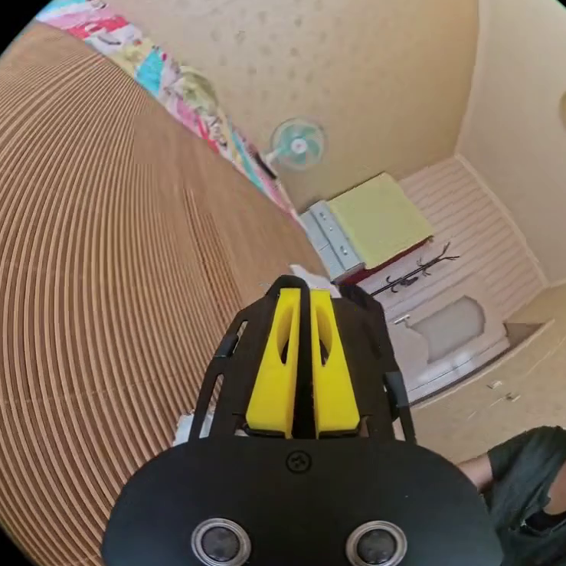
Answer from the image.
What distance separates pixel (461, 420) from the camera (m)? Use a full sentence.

In camera coordinates, pixel (461, 420) has a depth of 0.82 meters.

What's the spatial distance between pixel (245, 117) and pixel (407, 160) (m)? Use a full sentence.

The straight-line distance between pixel (245, 117) and pixel (407, 160) is 1.97 meters.

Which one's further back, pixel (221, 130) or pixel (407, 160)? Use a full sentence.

Of pixel (221, 130) and pixel (407, 160), the one with the larger depth is pixel (407, 160).

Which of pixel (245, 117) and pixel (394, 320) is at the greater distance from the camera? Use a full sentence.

Of the two, pixel (245, 117) and pixel (394, 320), the farther is pixel (394, 320).

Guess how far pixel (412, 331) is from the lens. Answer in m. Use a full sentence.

Pixel (412, 331) has a depth from the camera of 2.11 meters.

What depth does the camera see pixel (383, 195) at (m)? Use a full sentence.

In camera coordinates, pixel (383, 195) has a depth of 2.16 meters.

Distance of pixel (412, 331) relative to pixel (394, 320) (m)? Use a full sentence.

Pixel (394, 320) and pixel (412, 331) sit about 0.24 meters from each other.

